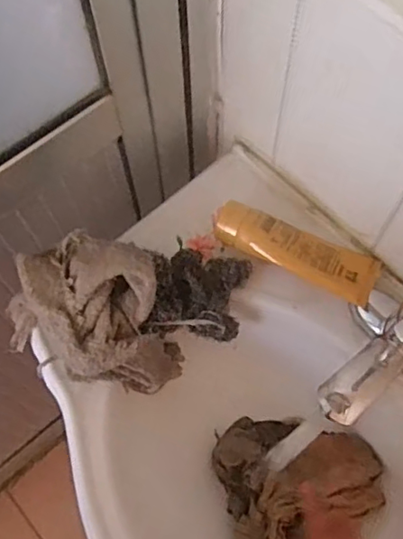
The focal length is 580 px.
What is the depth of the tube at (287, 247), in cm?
62.4
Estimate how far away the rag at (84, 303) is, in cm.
60.9
